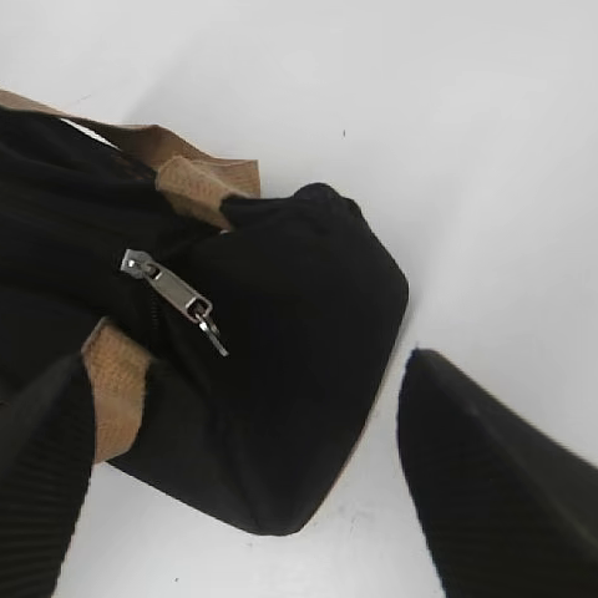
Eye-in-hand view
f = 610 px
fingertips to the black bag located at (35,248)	119 mm
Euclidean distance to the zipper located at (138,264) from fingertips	91 mm
